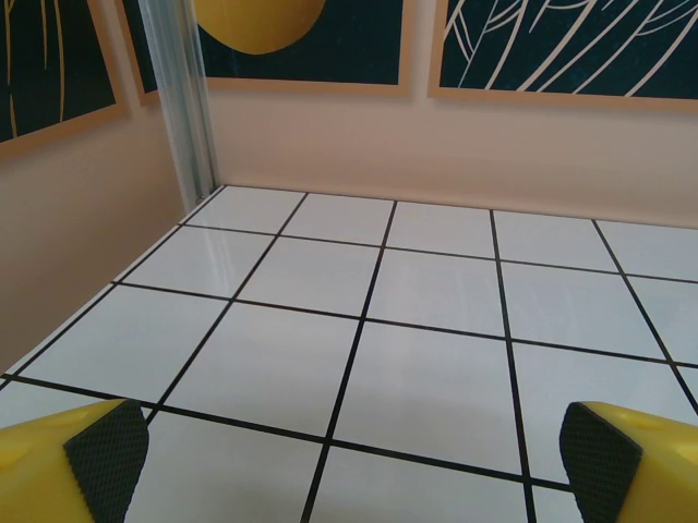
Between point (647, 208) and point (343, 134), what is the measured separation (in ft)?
1.090

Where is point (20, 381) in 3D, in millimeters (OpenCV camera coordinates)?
(-199, 72, 259)

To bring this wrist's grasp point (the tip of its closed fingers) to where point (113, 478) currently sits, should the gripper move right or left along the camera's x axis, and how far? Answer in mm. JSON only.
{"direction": "left", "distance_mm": 47}

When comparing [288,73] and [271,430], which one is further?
[288,73]

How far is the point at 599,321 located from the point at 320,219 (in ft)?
0.854

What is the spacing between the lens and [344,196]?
482 mm

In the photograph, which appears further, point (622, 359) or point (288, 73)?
point (288, 73)

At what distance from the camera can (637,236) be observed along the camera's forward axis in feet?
1.324

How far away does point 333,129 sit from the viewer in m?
0.478

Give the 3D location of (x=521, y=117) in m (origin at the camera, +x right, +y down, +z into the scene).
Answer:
(0.176, -0.148, 0.432)

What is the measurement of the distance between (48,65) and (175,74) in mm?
138

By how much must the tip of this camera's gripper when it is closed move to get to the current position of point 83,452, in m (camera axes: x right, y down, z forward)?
(-0.048, -0.001, -0.019)

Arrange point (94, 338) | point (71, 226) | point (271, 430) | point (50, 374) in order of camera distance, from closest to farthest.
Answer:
1. point (271, 430)
2. point (50, 374)
3. point (94, 338)
4. point (71, 226)

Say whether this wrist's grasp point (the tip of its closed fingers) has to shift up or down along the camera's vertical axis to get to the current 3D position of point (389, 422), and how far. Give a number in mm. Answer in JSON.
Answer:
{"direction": "down", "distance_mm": 52}

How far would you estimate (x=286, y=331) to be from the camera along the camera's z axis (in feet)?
0.975

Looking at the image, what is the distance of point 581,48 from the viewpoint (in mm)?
391

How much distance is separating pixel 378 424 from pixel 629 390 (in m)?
0.151

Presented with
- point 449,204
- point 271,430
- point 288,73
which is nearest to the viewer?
point 271,430

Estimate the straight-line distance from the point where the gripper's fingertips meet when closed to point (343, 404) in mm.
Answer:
159

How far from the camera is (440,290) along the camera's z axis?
0.337 metres

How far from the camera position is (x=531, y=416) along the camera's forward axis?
9.37 inches

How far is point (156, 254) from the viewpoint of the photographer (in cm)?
38.2

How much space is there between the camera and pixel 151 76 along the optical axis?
1.439 feet

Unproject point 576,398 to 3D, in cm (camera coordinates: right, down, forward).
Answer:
(13.3, 7.8, 24.8)

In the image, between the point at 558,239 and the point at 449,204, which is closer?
the point at 558,239

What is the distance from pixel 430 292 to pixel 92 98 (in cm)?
32.9

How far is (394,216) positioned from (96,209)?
0.902 ft
